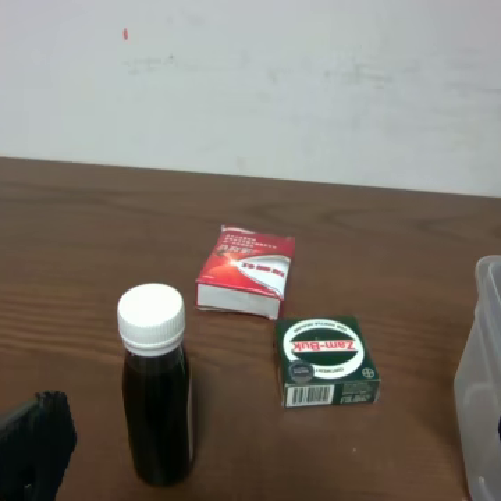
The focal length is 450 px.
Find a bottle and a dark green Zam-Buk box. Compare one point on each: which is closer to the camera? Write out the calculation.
Bottle: pixel (156, 382), depth ≈ 20.8 cm
Dark green Zam-Buk box: pixel (326, 366), depth ≈ 29.5 cm
Compare the depths: 20.8 < 29.5
Closer to the camera: bottle
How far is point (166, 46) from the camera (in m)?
0.538
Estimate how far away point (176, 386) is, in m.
0.215
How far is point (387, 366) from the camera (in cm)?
33.5
